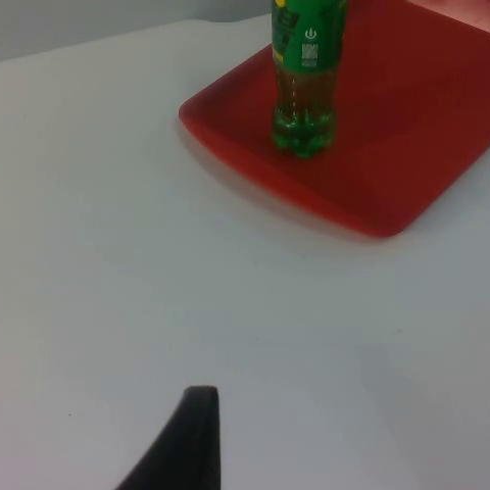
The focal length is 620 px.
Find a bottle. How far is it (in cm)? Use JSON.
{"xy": [307, 26], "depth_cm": 46.8}
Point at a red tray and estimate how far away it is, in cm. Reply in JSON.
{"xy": [441, 74], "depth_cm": 64.9}
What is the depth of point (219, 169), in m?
0.579
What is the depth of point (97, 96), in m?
0.660
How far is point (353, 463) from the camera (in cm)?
39.9
